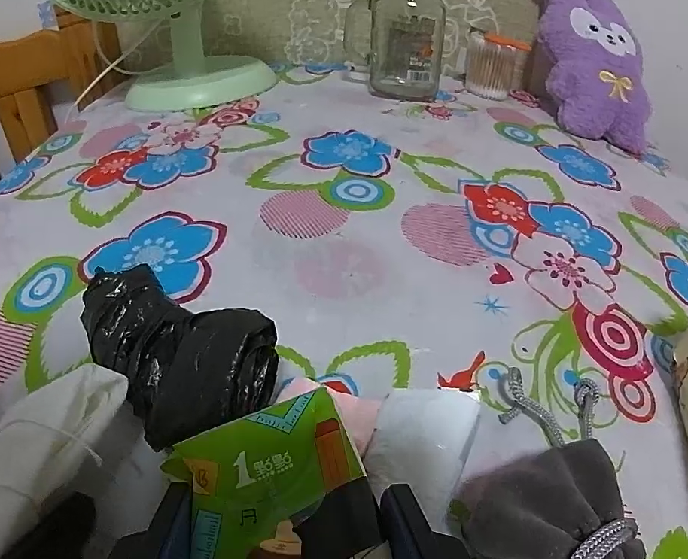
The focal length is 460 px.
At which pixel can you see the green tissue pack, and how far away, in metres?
[286,533], 0.100 metres

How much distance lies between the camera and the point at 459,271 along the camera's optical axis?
24.9 cm

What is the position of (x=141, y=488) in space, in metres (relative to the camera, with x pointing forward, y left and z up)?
(0.145, 0.074, -0.074)

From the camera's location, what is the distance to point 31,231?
27.2 centimetres

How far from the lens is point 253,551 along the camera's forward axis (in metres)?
0.096

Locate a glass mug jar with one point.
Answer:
[406, 44]

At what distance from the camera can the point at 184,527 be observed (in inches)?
3.57

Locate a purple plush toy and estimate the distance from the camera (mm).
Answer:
(598, 71), 428 mm

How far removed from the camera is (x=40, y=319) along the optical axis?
20.9cm

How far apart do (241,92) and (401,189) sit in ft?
0.813

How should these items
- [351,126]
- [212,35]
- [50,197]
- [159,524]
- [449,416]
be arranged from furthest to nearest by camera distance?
[212,35] → [351,126] → [50,197] → [449,416] → [159,524]

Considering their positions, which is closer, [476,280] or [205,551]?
[205,551]

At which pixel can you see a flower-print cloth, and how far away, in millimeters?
(369, 255), 254 millimeters

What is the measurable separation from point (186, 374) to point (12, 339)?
13.5 centimetres

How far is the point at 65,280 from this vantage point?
0.762 ft

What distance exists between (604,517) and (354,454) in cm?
8.2

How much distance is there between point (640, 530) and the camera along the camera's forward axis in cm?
13.9

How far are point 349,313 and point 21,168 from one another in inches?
14.22

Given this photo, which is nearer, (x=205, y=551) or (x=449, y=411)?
(x=205, y=551)

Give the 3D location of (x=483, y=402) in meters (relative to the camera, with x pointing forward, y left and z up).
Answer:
(0.184, -0.060, -0.049)

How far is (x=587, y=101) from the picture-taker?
0.437 metres
